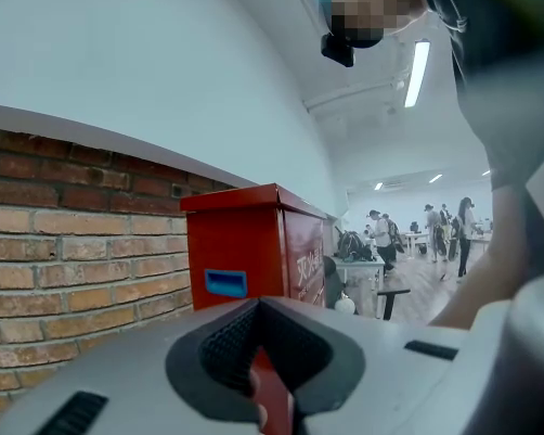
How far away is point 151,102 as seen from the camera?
0.895 feet

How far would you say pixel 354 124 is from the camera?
2.411 metres

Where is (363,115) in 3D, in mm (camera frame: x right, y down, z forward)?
(1456, -1579, 2163)

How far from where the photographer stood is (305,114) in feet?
5.609

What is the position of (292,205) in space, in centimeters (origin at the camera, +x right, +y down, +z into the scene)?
(2.8, -1.6, 22.4)

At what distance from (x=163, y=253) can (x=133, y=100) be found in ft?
1.332

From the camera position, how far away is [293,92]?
55.29 inches

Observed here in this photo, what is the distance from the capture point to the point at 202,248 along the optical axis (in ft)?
0.808

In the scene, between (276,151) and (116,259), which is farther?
(276,151)

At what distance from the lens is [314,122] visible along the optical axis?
222.0 cm

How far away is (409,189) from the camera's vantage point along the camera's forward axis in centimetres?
355.9

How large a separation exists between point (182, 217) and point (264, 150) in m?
0.484

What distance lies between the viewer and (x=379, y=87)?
1.350 meters

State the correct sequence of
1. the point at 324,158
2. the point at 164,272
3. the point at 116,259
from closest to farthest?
the point at 116,259
the point at 164,272
the point at 324,158

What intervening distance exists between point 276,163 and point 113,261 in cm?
79.7

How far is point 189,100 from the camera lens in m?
0.368

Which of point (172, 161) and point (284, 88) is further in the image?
point (284, 88)

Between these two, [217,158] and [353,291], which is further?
[353,291]

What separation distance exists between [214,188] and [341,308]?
101.1 cm

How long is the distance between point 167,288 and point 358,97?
7.882 feet

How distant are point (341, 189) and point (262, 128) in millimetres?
2902

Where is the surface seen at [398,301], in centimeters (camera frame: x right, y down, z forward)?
(210.6, 137.1, 220.7)

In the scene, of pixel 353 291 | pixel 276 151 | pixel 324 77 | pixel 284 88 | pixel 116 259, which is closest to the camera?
pixel 116 259
